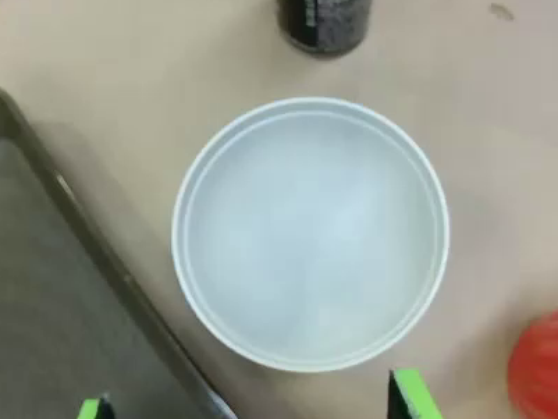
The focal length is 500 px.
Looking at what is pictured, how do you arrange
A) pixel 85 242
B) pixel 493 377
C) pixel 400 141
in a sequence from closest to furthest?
pixel 400 141
pixel 493 377
pixel 85 242

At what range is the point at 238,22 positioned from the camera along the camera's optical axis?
273 millimetres

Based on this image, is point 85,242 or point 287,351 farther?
point 85,242

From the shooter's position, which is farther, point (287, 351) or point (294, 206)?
point (294, 206)

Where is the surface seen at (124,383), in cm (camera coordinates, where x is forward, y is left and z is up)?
(23.4, 7.6, -8.8)

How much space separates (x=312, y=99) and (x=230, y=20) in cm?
10.0

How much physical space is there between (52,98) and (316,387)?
218 mm

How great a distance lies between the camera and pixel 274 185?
9.24 inches

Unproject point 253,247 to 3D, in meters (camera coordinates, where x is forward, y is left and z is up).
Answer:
(0.240, 0.012, -0.018)

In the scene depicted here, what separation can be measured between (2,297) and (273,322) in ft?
0.49

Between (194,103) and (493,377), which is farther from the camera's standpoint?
(194,103)

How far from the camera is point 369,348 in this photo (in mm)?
190

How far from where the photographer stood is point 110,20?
0.28m

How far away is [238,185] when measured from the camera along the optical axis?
22.3 centimetres

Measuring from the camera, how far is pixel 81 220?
0.23 m

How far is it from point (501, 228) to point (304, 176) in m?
0.10

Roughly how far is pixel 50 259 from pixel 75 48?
0.13 meters

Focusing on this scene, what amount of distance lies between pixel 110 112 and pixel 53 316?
11.7 cm

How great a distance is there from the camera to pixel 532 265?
23.5cm

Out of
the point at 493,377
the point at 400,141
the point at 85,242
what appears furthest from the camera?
the point at 85,242

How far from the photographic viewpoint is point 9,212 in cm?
25.7

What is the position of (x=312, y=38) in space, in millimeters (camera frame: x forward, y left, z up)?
(243, -18, 85)

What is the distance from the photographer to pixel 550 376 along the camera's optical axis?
15.9 centimetres
